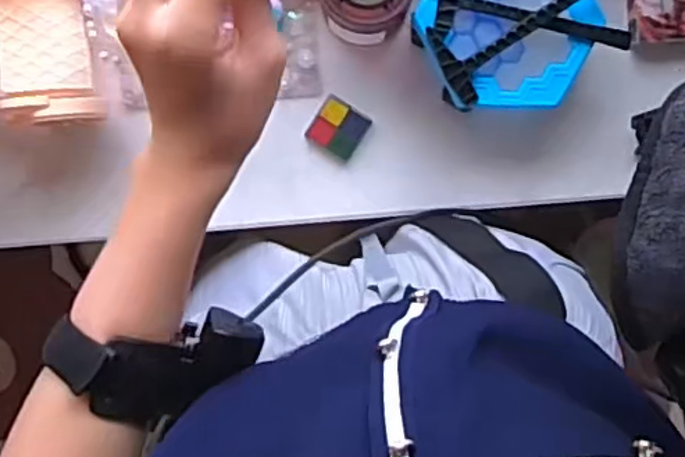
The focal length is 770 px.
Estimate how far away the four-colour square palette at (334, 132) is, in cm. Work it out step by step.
Endpoints: (350, 104), (321, 150)
True size ≈ 4.1 cm
Size in pixels = √((350 - 321)² + (150 - 104)²) = 54 px
Distance = focal length · true size / size in pixels = 770 · 4.1 / 54 = 58.5 cm
